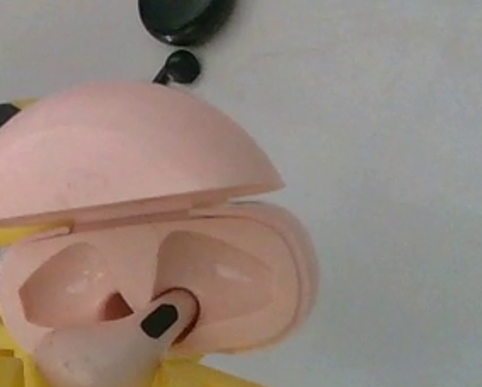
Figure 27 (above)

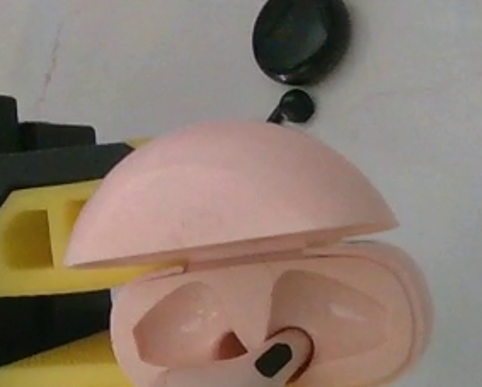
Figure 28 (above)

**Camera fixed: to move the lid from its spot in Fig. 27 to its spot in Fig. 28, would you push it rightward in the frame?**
yes

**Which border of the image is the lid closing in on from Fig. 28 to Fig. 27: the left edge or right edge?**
left edge

